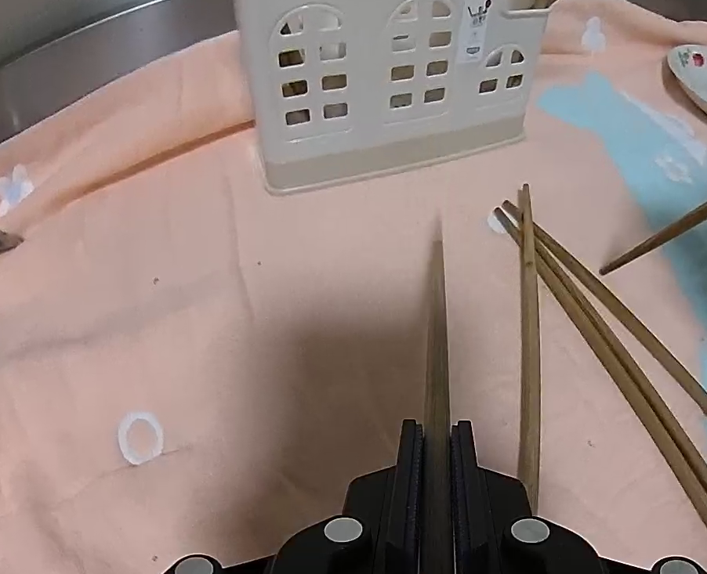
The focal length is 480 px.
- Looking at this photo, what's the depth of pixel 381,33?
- It's roughly 237mm from the lens.
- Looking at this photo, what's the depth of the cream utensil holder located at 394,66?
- It's roughly 256mm from the lens.
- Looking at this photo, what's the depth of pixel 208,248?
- It's roughly 279mm from the lens.
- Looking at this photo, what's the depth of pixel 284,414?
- It's roughly 212mm from the lens.
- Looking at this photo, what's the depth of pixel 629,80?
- It's roughly 406mm from the lens.
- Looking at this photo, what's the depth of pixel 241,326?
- It's roughly 244mm from the lens.
